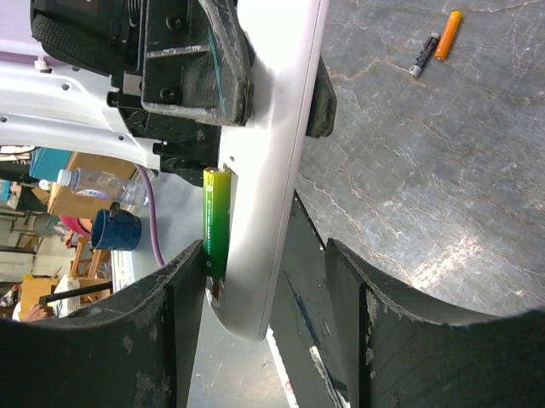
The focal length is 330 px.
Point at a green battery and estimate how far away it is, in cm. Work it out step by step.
Pixel: (216, 187)
Edge pixels: (217, 168), (217, 278)
Size in the image = 278 - 168 = 110 px
Actual size ≈ 4.3 cm
Distance from the camera = focal length × actual size / size in the image = 330 × 4.3 / 110 = 12.9 cm
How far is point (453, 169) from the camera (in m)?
0.286
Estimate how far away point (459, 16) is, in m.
0.302
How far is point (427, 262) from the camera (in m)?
0.287
